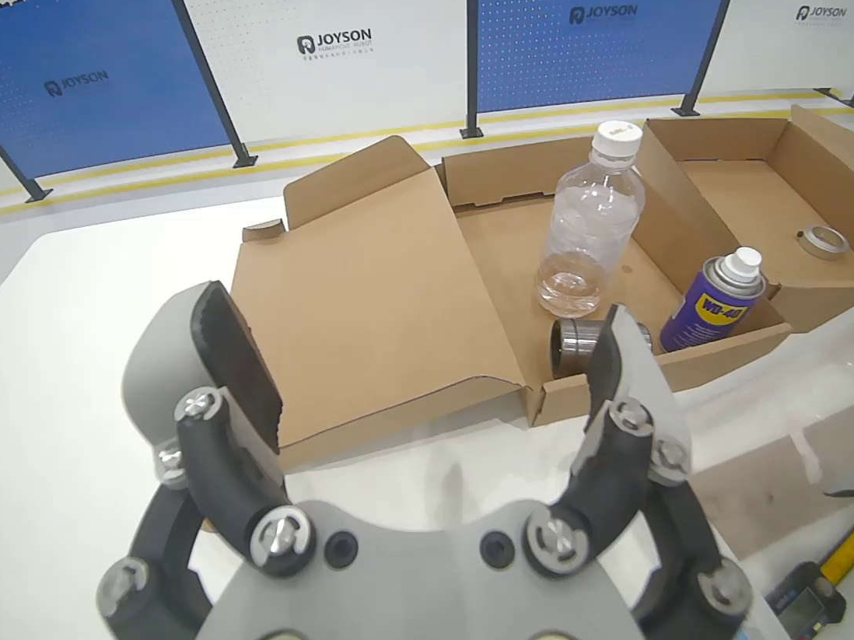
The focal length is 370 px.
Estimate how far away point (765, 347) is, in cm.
27.7
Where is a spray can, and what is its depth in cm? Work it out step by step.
Location: (728, 283)
Edge pixels: (692, 283), (735, 323)
Span in the image = √((735 − 692)² + (323 − 283)²) = 59 px
Physical span ≈ 4.2 cm
Distance from the camera = focal length × physical span / span in the image = 370 × 4.2 / 59 = 26.3 cm
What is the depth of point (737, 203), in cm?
46.6
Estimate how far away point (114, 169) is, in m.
2.35
